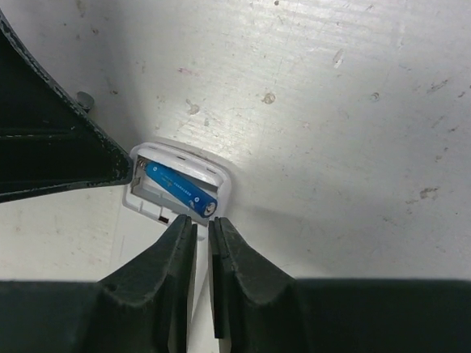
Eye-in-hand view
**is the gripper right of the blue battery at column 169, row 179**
yep

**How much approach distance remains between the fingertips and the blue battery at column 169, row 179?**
That'd be 1.1 inches.

